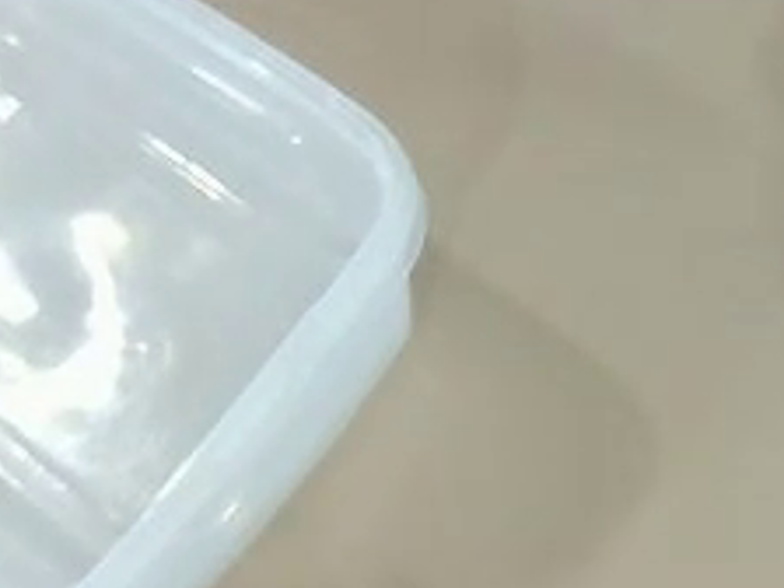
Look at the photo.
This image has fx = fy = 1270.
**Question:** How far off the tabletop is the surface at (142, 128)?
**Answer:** 1.5 centimeters.

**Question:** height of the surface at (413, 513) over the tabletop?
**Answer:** 0.0 centimeters.

